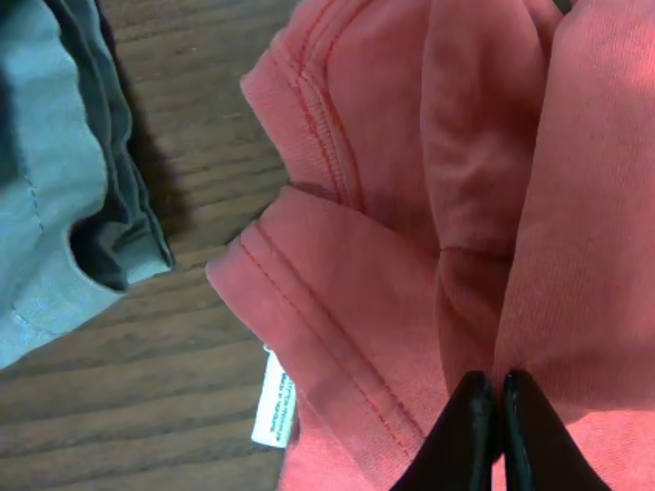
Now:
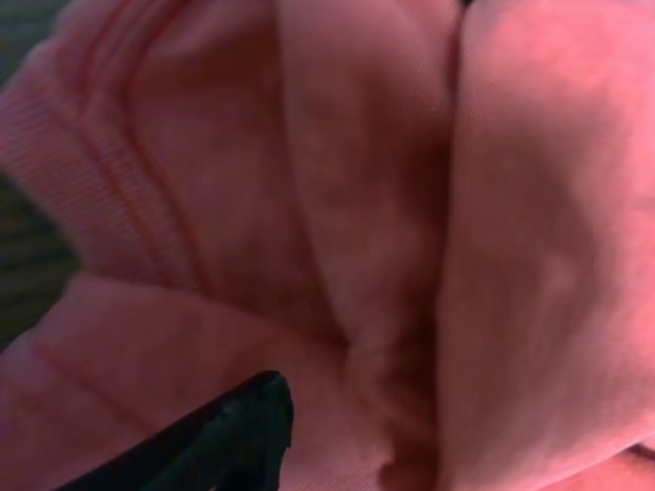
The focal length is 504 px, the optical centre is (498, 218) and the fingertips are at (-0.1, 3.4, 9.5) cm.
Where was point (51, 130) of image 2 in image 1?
[281, 88]
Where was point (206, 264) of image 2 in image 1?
[363, 188]
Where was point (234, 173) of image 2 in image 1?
[388, 125]
